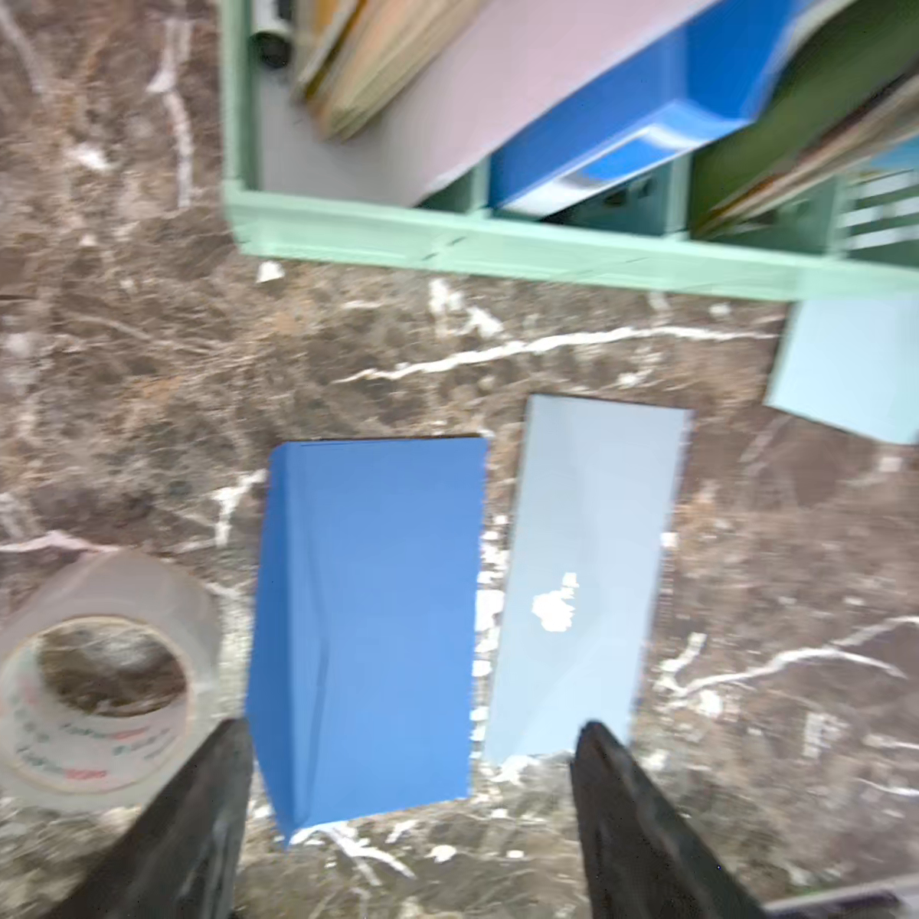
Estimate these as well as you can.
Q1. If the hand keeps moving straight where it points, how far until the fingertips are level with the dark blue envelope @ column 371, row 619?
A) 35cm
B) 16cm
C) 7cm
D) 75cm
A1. B

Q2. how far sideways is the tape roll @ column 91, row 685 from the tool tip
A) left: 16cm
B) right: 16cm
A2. A

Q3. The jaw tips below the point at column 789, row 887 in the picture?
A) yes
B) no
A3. B

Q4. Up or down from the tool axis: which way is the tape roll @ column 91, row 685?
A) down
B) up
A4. A

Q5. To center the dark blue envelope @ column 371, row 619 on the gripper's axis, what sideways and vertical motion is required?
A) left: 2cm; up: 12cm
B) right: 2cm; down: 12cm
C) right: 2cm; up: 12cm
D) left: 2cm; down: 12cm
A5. D

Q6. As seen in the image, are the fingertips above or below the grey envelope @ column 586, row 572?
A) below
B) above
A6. A

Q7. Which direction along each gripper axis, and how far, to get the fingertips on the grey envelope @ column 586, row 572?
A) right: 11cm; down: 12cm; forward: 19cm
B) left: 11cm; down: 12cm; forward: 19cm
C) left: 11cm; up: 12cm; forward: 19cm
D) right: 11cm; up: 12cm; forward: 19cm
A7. A

